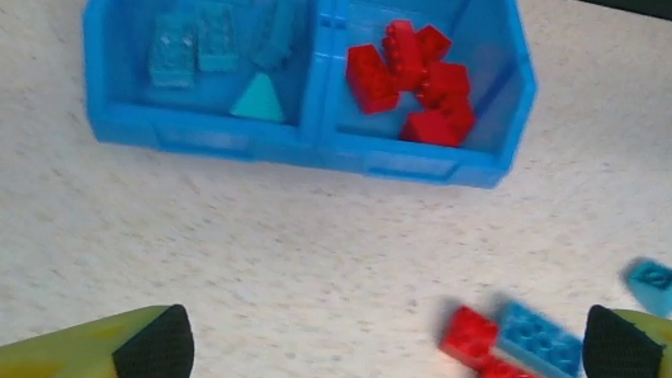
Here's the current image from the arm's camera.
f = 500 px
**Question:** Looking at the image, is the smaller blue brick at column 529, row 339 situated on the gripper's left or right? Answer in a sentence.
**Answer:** With the gripper as reference, the smaller blue brick at column 529, row 339 sits to the right.

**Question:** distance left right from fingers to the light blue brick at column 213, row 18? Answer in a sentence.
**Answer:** The TCP must translate sideways to align with the light blue brick at column 213, row 18, by 157 mm left.

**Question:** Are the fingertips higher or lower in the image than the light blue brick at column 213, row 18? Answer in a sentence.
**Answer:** The fingertips are lower in the image.

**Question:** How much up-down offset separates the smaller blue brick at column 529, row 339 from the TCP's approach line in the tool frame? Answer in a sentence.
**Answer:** Relative to where the jaws point in the wrist view, the smaller blue brick at column 529, row 339 is 206 mm down.

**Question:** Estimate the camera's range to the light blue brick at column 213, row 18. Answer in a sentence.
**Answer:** The photo places the light blue brick at column 213, row 18 at a depth of 436 mm.

